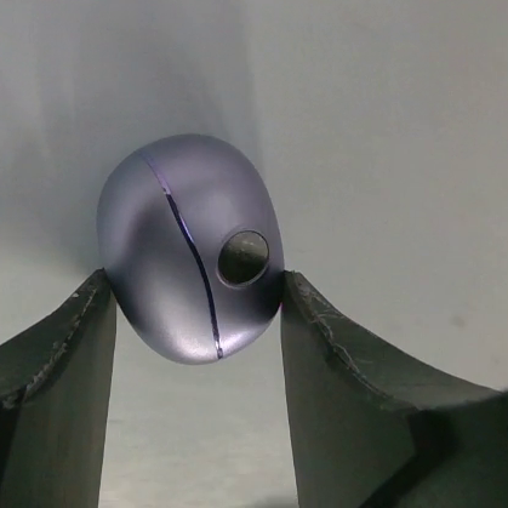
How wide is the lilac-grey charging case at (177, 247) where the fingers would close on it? 1.7 inches
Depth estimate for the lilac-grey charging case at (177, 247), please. 4.8 inches
